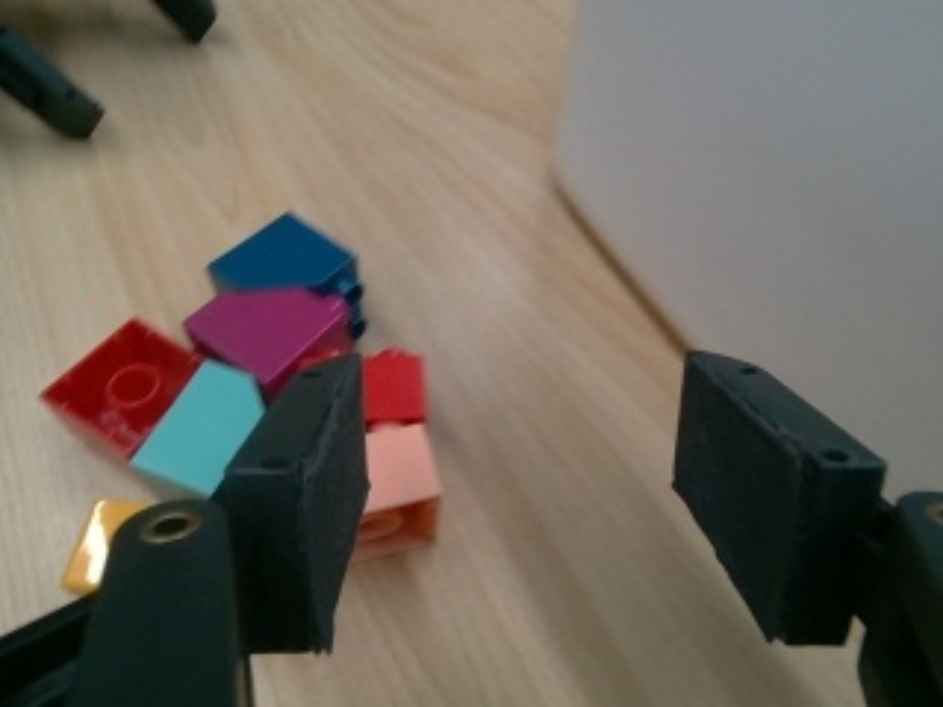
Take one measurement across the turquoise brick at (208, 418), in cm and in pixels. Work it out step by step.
Actual span: about 3.1 cm
Endpoints: (168, 482), (239, 371)
Apparent span = sqrt((239 - 168)^2 + (482 - 371)^2) = 132 px
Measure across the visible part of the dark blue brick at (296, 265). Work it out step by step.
Actual span: about 3.8 cm
Endpoints: (235, 244), (361, 288)
Apparent span = sqrt((361 - 235)^2 + (288 - 244)^2) = 133 px
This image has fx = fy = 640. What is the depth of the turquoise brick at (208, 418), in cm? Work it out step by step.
Depth = focal length * actual span / apparent span = 640 * 3.1 / 132 = 15.0 cm
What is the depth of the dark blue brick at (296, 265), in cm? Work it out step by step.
Depth = focal length * actual span / apparent span = 640 * 3.8 / 133 = 18.3 cm
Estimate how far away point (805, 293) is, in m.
0.15
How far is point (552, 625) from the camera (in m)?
0.16
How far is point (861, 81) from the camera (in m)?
0.12
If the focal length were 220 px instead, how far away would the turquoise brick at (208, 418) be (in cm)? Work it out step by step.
Depth = focal length * actual span / apparent span = 220 * 3.1 / 132 = 5.2 cm
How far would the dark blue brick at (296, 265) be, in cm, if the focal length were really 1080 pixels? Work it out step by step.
Depth = focal length * actual span / apparent span = 1080 * 3.8 / 133 = 30.9 cm
